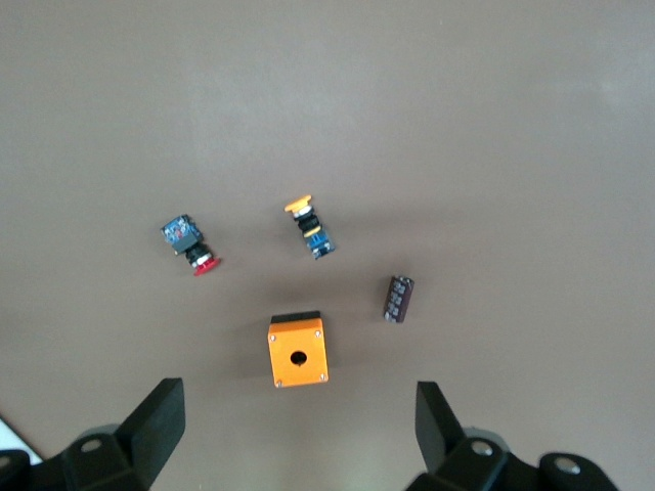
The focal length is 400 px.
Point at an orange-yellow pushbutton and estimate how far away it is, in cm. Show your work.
Location: (297, 340)
Endpoints: (293, 314), (301, 383)
Span in pixels = sqrt((301 - 293)^2 + (383 - 314)^2) = 69 px
Physical span ≈ 9.3 cm
Distance = focal length * physical span / span in pixels = 400 * 9.3 / 69 = 53.9 cm
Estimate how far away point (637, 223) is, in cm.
57.6
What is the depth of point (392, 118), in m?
0.520
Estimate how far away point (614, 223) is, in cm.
57.4
